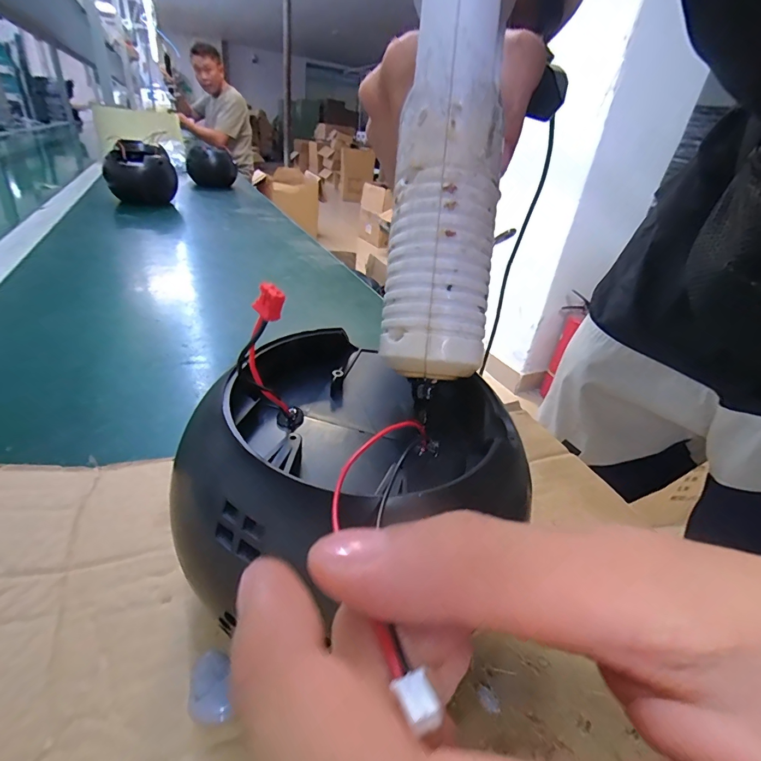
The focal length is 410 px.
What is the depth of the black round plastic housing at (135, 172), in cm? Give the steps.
Edge pixels: (102, 173), (177, 174)
Actual size ≈ 15.5 cm
Size in the image = √((177 − 102)² + (174 − 173)²) = 75 px
Depth = focal length × actual size / size in the image = 410 × 15.5 / 75 = 84.7 cm
